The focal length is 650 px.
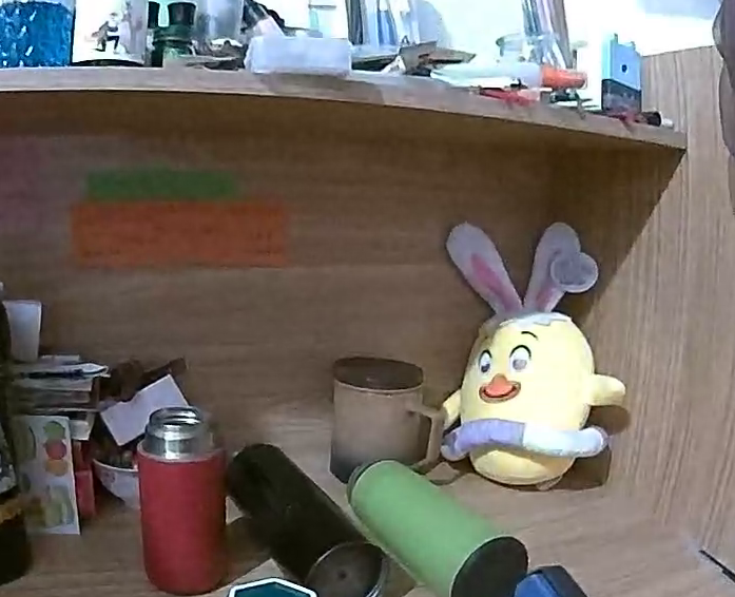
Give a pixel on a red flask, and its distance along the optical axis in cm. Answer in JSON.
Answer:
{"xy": [181, 501], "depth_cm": 39.7}

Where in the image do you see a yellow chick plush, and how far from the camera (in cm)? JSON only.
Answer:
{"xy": [527, 393], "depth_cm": 61.3}

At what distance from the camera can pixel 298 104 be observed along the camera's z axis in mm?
435

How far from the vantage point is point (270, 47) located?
14.85 inches

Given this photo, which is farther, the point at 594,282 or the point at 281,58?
the point at 594,282

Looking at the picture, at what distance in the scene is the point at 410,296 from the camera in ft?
2.319

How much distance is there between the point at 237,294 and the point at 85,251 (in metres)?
0.155

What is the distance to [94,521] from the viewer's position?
19.67 inches

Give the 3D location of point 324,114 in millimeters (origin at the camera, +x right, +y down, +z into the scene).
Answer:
(-29, -141, 482)

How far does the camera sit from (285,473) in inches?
19.86

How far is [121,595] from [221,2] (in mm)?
468

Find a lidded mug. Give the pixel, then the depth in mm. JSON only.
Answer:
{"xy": [380, 420], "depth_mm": 604}

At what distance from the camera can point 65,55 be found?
376 millimetres

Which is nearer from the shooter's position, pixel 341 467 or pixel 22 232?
pixel 22 232

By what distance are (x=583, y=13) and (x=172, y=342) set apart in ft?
2.079

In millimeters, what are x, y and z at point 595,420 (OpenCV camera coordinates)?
(255, 125, 676)

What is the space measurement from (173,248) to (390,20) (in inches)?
12.51

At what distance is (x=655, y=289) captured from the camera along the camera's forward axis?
23.64 inches

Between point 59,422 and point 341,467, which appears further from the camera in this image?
point 341,467

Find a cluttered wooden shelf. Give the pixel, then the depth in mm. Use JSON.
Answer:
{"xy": [205, 80], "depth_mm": 379}

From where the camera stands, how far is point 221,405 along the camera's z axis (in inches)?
25.05
